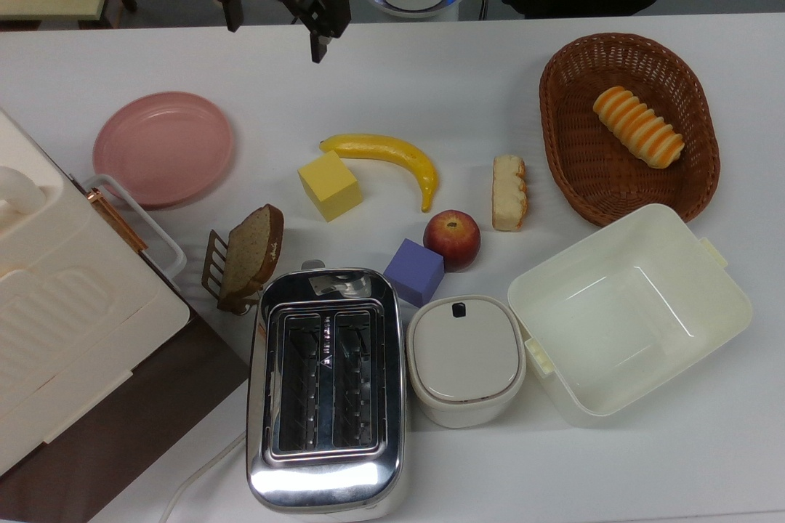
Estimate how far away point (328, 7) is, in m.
0.589
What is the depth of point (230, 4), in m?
0.635
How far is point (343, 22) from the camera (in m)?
0.619
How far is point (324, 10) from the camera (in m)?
0.594
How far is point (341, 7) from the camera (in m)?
0.603
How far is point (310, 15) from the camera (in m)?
0.607
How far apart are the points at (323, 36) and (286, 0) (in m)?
0.049
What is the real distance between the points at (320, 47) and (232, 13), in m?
0.095
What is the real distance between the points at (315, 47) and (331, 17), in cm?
5.0
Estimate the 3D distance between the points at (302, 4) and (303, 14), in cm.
1.3
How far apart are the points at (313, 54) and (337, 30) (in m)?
0.051
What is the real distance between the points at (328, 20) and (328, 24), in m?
0.004
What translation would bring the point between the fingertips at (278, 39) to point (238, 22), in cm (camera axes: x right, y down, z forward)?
-4.0, -1.7, -0.2
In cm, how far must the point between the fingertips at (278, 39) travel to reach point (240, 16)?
4.4
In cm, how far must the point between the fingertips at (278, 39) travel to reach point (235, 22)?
4.4
